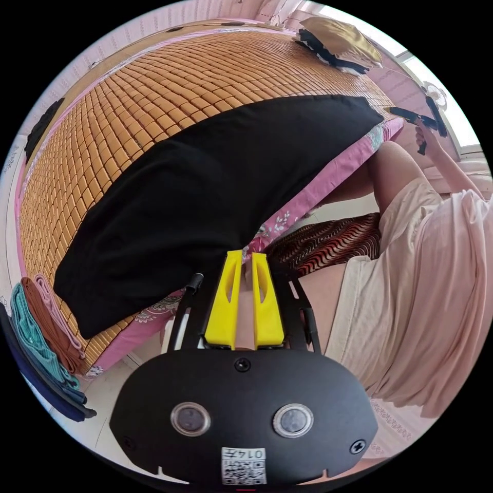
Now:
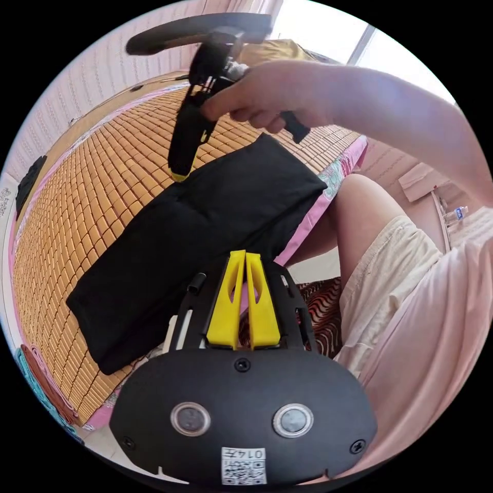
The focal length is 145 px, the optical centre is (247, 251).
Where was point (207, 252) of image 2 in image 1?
[304, 148]
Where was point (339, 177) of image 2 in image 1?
[380, 140]
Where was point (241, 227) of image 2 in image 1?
[325, 141]
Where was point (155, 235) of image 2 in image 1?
[260, 124]
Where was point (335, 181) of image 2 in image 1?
[377, 141]
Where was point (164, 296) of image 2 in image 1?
[269, 168]
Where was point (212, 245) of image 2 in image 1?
[307, 144]
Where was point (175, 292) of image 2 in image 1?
[279, 168]
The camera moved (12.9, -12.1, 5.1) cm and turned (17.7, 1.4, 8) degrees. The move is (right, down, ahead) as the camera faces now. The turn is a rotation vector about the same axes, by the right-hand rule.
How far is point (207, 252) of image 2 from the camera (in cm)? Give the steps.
In image 1: (304, 148)
Lens distortion: too large to triangulate
Estimated depth ≈ 20.0 cm
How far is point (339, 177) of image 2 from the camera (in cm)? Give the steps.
In image 1: (380, 140)
Lens distortion: too large to triangulate
Estimated depth ≈ 34.7 cm
